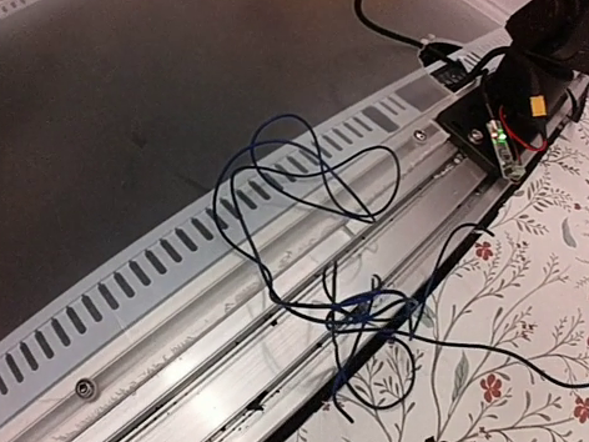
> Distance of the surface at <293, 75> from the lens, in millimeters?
Roughly 327 millimeters.
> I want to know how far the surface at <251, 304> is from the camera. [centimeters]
Roughly 22.3 centimeters.
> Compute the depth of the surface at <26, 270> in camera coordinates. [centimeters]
Roughly 21.0 centimeters.
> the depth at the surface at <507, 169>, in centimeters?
Roughly 29.3 centimeters.
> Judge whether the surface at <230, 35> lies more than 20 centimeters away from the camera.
Yep.
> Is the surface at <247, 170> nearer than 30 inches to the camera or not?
Yep.
